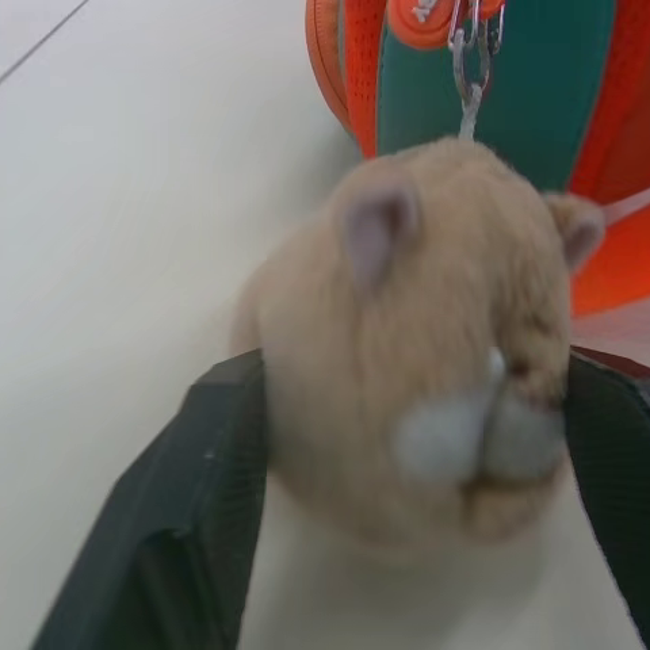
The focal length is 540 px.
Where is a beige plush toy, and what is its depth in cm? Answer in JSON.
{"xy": [421, 327], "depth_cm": 8.0}
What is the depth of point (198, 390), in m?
0.079
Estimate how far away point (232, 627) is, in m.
0.068
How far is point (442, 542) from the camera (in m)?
0.087
